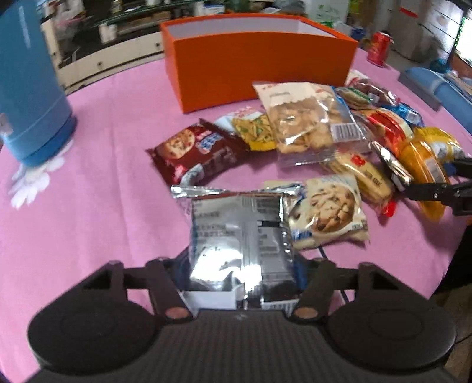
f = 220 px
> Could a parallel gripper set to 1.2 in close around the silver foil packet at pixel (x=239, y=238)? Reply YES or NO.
NO
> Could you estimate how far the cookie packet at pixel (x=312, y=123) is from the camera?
19.3 cm
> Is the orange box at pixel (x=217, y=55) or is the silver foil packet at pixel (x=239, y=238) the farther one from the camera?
the orange box
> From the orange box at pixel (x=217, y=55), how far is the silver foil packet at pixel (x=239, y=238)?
20.4 cm
